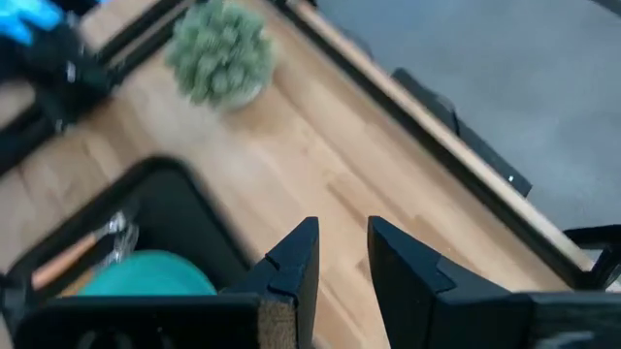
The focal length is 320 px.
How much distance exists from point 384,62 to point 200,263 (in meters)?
1.269

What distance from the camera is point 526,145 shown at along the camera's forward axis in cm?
124.6

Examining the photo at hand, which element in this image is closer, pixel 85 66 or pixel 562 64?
pixel 85 66

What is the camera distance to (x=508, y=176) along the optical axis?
0.766 m

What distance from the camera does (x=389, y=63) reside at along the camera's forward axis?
1436 millimetres

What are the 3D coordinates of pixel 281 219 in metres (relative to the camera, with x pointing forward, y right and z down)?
(0.462, -0.051, 0.065)

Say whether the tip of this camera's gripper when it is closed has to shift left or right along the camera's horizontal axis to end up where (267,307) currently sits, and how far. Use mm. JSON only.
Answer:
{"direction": "left", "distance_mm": 16}

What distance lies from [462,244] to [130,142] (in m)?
0.545

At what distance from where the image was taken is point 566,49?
1317mm

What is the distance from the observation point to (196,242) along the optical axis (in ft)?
1.543

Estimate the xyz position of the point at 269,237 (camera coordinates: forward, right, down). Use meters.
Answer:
(0.458, -0.068, 0.091)

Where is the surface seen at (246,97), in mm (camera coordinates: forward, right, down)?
(480, -106, -119)

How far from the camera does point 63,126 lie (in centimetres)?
54.8

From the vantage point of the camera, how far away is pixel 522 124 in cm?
127.0

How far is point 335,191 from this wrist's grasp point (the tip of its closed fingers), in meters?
0.351

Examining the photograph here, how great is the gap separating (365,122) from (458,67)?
3.690 ft

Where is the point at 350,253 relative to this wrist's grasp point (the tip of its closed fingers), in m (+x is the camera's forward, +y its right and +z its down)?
(0.326, 0.037, 0.089)

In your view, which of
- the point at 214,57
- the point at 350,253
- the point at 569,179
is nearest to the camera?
the point at 214,57

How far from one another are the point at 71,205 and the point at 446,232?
1.953ft

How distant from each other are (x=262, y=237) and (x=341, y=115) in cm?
21.9

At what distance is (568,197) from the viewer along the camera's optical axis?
1.173 metres

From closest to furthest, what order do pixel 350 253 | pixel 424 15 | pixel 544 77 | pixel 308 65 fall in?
pixel 350 253 < pixel 308 65 < pixel 544 77 < pixel 424 15

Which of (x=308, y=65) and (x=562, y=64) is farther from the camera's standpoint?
(x=562, y=64)

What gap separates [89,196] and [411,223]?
0.519 meters

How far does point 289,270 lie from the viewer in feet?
0.218

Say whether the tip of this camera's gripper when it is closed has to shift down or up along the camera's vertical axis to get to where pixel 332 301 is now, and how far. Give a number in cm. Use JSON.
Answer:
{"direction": "down", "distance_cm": 15.1}

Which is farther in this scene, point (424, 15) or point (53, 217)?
point (424, 15)
